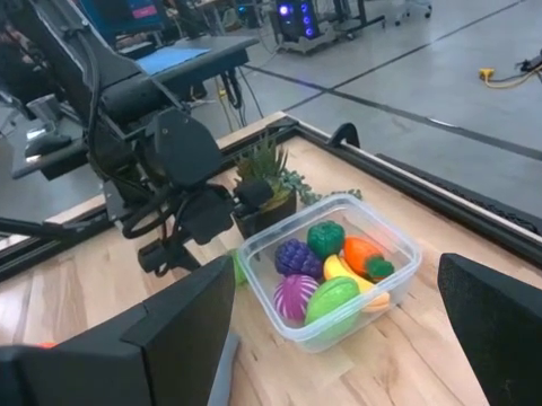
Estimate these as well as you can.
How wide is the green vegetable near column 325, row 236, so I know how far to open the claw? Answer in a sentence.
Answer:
Edge to edge, the green vegetable near column 325, row 236 spans 4.7 centimeters.
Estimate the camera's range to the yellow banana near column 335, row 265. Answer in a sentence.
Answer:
The yellow banana near column 335, row 265 sits 43.5 centimeters from the camera.
